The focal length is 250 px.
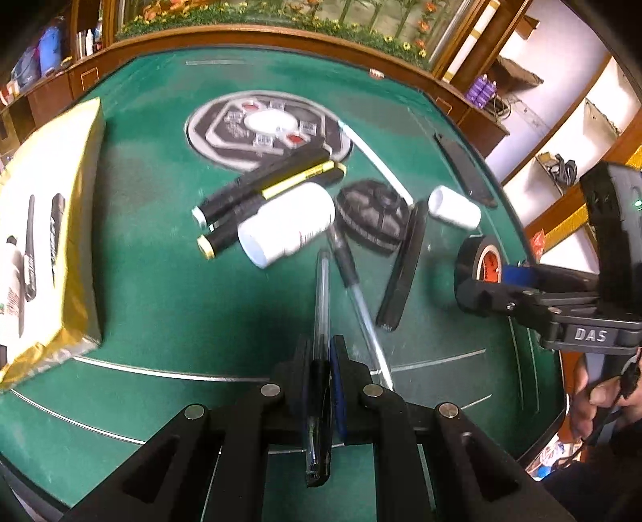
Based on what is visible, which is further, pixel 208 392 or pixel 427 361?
pixel 427 361

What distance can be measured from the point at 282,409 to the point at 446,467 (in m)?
0.054

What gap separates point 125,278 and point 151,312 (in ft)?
0.111

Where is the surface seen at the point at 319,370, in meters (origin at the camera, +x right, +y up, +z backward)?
(0.001, -0.045, -0.112)

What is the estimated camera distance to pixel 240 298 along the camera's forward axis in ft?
0.490

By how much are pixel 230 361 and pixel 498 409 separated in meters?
0.242

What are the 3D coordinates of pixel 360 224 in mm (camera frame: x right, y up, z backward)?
(33, 40, -184)

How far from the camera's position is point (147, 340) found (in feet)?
0.393

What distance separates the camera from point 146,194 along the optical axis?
0.160m

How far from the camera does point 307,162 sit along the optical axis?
8.05 inches

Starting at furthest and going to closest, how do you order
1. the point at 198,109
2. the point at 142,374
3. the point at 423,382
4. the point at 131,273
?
the point at 198,109 > the point at 423,382 > the point at 131,273 > the point at 142,374

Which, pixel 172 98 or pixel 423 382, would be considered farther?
pixel 172 98

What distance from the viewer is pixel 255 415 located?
6.4 cm

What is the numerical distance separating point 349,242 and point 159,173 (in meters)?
0.179

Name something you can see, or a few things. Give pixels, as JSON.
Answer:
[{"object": "clear plastic ballpoint pen", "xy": [322, 297]}]

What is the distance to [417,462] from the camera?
4.5cm

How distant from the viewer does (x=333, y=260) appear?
18.1 cm

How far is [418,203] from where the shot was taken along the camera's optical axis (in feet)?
0.757
